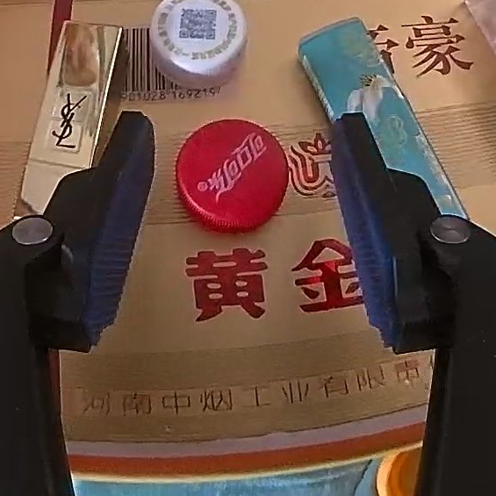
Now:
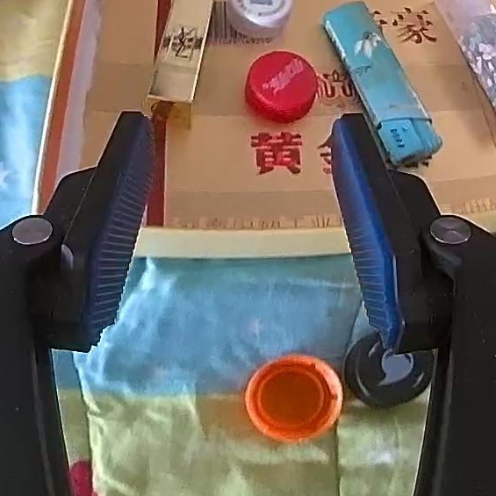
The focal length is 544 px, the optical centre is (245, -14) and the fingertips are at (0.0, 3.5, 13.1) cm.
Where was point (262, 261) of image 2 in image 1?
[204, 462]
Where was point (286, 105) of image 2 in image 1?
[239, 211]
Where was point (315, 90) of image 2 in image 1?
[285, 179]
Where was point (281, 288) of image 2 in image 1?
[234, 493]
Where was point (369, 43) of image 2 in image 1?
[370, 93]
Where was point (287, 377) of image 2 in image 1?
out of view
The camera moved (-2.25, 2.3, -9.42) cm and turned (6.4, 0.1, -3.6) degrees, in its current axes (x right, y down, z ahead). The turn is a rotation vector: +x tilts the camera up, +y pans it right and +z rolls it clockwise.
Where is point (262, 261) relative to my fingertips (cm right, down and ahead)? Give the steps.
In image 1: (204, 462)
Lens distortion: too large to triangulate
Estimated depth ≈ 17.4 cm
Right of the camera ≈ 0.6 cm
Down from the camera ≈ 9.7 cm
From the fingertips = (right, down, depth) − fingertips = (0.6, 9.7, 17.4) − (0.0, 3.5, 13.1) = (0.6, 6.2, 4.3) cm
Between the fingers? no
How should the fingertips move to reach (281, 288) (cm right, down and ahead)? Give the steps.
In image 1: (234, 493)
Lens distortion: too large to triangulate
Estimated depth ≈ 16.8 cm
Right of the camera ≈ 1.2 cm
Down from the camera ≈ 10.5 cm
From the fingertips = (right, down, depth) − fingertips = (1.2, 10.5, 16.8) − (0.0, 3.5, 13.1) = (1.2, 7.0, 3.7) cm
Between the fingers? no
